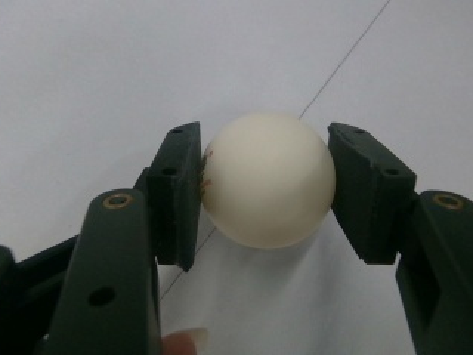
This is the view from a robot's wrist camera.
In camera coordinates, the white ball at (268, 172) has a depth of 0.073 metres.
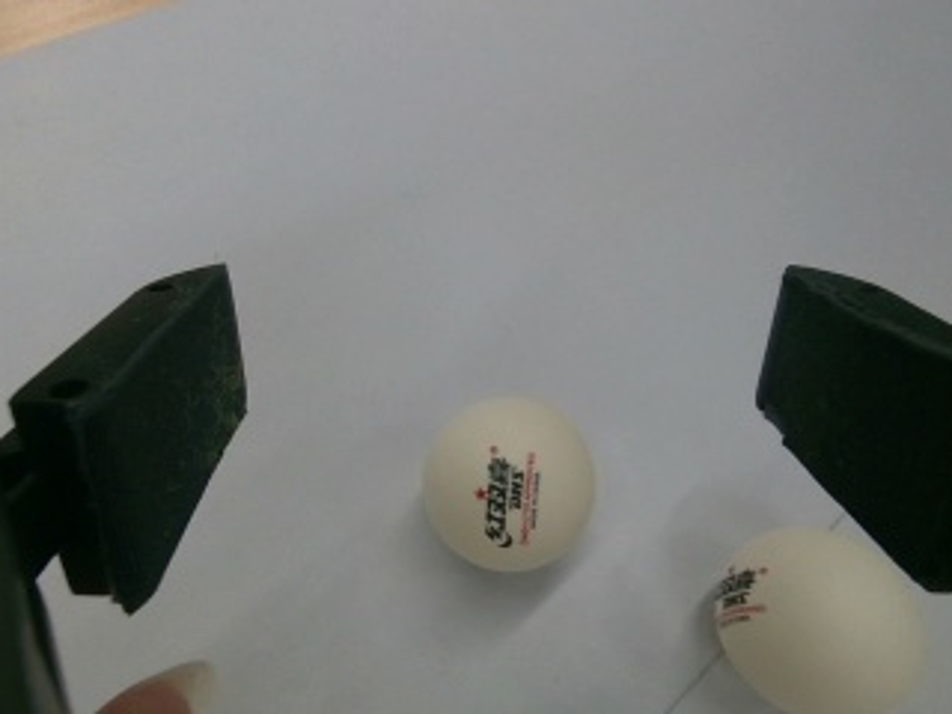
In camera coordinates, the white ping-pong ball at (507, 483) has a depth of 0.132 metres.
